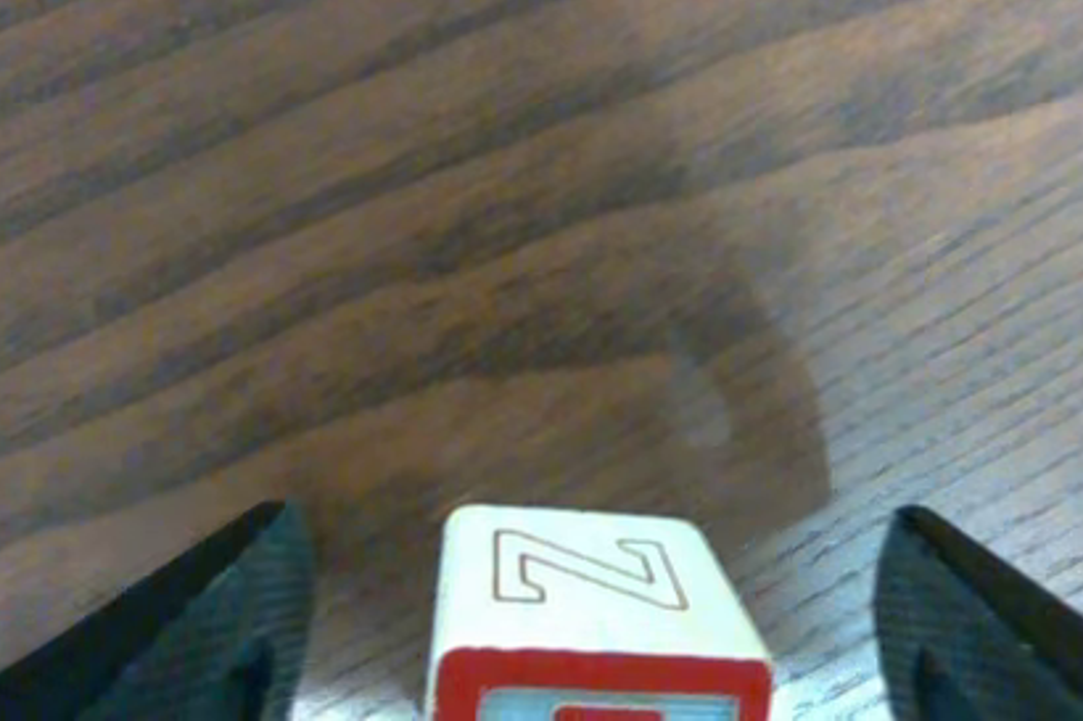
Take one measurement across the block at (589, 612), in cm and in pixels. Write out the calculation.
Actual size ≈ 2.9 cm
Endpoints: (437, 612), (743, 612)
Size in the image = 743 − 437 = 306 px
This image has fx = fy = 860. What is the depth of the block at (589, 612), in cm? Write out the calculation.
Distance from the camera = focal length × actual size ÷ size in the image = 860 × 2.9 ÷ 306 = 8.2 cm
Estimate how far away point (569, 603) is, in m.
0.08
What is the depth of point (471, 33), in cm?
9.8
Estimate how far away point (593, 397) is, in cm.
10.3
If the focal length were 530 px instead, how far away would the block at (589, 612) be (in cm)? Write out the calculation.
Distance from the camera = focal length × actual size ÷ size in the image = 530 × 2.9 ÷ 306 = 5.0 cm
